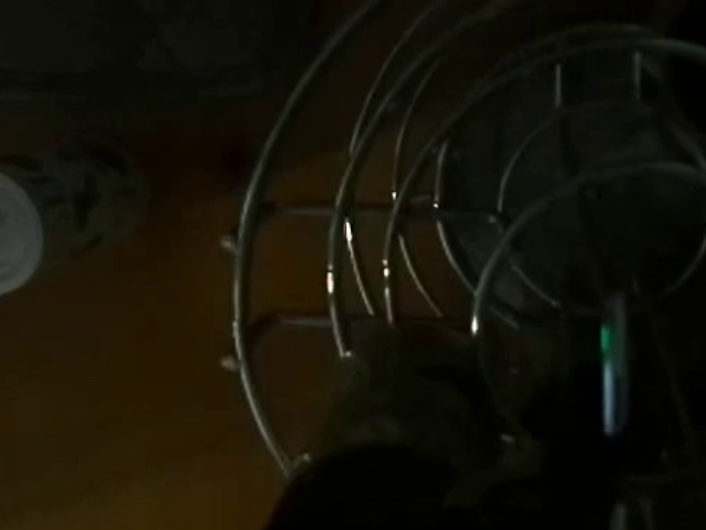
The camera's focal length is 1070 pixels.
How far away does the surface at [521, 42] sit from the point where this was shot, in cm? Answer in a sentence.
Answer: From where the picture was taken, the surface at [521, 42] is about 38.1 cm away.
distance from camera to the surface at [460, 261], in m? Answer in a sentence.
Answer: Measured from the camera, the surface at [460, 261] is 0.399 m away.
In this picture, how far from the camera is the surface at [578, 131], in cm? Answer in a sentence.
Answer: The distance from the camera to the surface at [578, 131] is 37.5 cm.
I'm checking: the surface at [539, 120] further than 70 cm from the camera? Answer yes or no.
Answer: No.
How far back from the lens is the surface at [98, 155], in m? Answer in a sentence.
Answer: The camera sees the surface at [98, 155] at a depth of 0.396 m.
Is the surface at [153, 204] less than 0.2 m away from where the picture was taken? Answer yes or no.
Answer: No.
